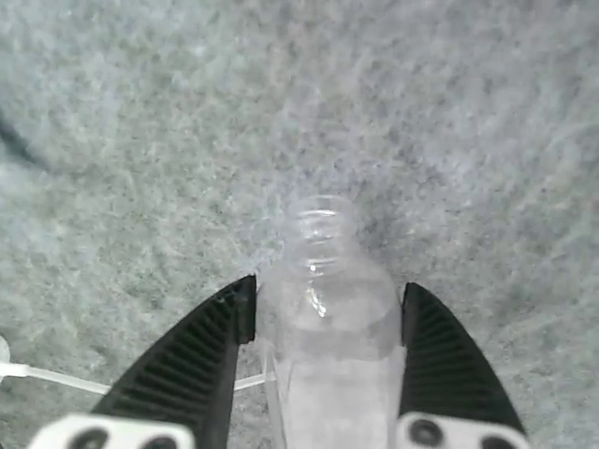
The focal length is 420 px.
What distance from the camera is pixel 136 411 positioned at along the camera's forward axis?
8.1 cm

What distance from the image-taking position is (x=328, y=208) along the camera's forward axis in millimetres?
137

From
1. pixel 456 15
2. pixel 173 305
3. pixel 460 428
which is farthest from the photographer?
pixel 173 305

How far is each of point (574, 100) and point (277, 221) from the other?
0.320 feet

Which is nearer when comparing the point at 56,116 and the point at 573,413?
the point at 56,116

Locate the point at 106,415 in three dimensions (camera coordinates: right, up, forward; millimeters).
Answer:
(-38, -36, 80)

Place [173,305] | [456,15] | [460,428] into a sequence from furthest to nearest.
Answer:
[173,305]
[456,15]
[460,428]

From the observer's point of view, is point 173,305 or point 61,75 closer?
point 61,75

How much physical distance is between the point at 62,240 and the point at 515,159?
150 millimetres

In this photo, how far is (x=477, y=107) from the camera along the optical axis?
0.416 feet

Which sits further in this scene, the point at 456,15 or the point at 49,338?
the point at 49,338

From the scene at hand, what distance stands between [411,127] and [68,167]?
4.20 inches

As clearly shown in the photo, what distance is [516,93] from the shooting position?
0.415 feet

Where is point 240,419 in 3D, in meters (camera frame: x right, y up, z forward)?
(-0.028, -0.080, 0.174)

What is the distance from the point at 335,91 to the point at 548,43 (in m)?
0.063

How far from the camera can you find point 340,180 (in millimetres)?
133

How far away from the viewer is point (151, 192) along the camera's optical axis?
13.5 centimetres

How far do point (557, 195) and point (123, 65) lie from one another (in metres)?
0.139

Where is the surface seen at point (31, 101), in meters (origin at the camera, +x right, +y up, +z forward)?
(-0.082, 0.037, 0.125)

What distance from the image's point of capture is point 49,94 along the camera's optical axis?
12.4 centimetres

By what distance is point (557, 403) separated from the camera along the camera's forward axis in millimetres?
171

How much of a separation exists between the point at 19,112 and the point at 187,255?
0.066 metres

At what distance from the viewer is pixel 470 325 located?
0.503 feet
